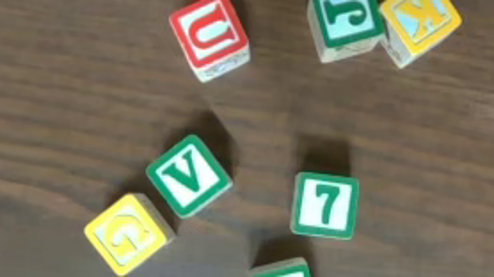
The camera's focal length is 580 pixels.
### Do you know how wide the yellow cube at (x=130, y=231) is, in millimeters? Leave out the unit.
34

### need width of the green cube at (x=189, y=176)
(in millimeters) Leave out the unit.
31

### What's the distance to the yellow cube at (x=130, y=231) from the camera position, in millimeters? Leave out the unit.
280

